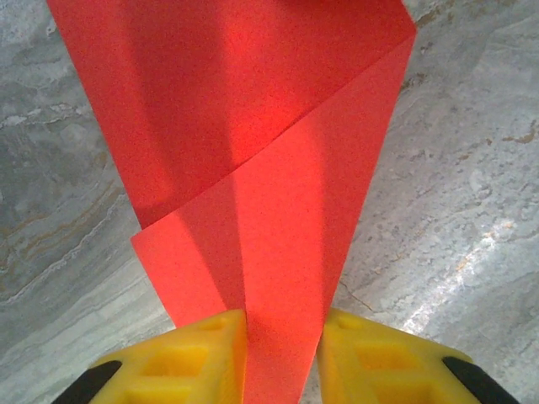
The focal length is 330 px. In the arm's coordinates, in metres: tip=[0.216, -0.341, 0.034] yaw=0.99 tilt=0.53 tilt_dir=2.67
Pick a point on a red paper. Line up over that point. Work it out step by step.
Red paper: pixel (242, 111)
Where the gripper would land: (278, 326)
Offset right in the image: about -0.011 m
Offset up in the image: about 0.064 m
Image right, in the arm's axes = (cos(yaw), sin(yaw)) = (cos(0.99), sin(0.99)) = (0.549, 0.836)
Image up, in the arm's axes = (-sin(yaw), cos(yaw)) = (-0.836, 0.549)
Move = offset right * image right + offset up * image up = -0.011 * (0.549, 0.836) + 0.064 * (-0.836, 0.549) = (-0.060, 0.026) m
Target = tip + move = (0.216, -0.341) + (-0.060, 0.026) = (0.156, -0.315) m
Length of the move = sqrt((-0.060)^2 + 0.026^2) = 0.065 m
Lined up before moving (within 0.02 m)? 0.065 >= 0.02, so no
